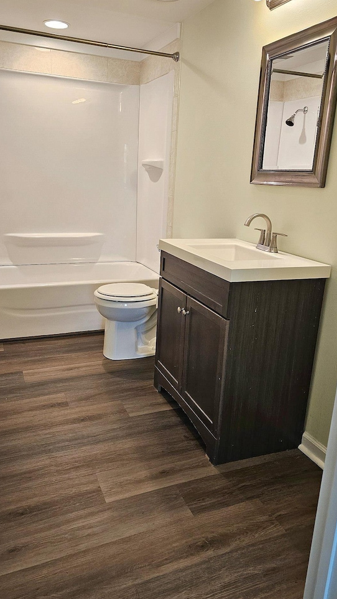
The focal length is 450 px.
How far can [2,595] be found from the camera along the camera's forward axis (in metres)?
1.38

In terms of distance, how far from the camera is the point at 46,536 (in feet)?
5.27

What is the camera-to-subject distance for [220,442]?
1998 mm

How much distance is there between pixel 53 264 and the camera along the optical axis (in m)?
4.21

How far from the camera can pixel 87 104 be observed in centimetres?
402

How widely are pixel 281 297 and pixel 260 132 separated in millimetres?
977

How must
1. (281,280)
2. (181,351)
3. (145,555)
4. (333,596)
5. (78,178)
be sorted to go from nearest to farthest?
(333,596), (145,555), (281,280), (181,351), (78,178)

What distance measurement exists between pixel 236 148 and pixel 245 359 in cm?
132

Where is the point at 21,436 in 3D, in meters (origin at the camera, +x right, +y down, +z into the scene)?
(-0.71, 0.66, 2.20)

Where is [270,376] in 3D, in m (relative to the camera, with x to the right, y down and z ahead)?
(0.45, 0.34, 1.99)

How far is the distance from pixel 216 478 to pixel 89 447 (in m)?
0.61

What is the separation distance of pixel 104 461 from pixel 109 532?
1.37ft

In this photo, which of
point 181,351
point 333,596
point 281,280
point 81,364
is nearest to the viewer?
point 333,596

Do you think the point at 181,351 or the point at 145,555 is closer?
the point at 145,555

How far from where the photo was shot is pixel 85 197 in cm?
421

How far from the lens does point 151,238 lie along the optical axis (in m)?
4.08

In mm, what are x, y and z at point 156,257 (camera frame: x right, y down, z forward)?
(-111, -381, 4062)

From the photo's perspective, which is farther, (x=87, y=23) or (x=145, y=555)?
(x=87, y=23)

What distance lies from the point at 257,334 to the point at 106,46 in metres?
2.11

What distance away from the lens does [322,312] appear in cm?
201

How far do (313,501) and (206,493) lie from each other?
435 mm

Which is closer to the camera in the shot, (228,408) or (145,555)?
(145,555)

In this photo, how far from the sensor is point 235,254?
246 centimetres
